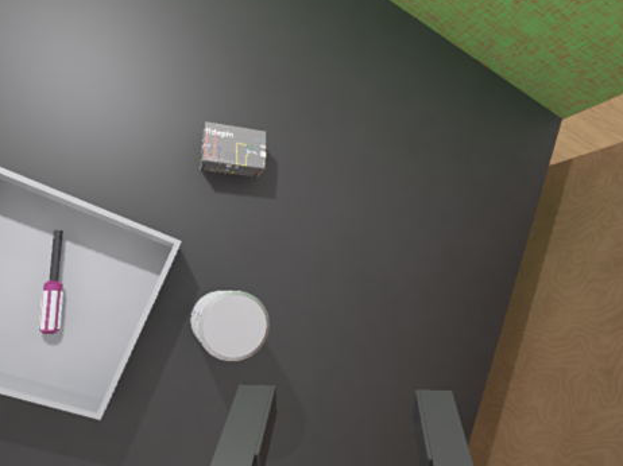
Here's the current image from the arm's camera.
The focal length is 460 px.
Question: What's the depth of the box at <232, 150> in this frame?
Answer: Looks like 0.539 metres.

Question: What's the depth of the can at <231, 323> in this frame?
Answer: Looks like 0.438 metres.

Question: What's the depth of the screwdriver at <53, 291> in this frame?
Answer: Looks like 0.490 metres.

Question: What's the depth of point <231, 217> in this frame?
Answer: Looks like 0.573 metres.

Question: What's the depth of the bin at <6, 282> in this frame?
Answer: Looks like 0.496 metres.

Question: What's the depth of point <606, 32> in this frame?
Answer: Looks like 0.585 metres.

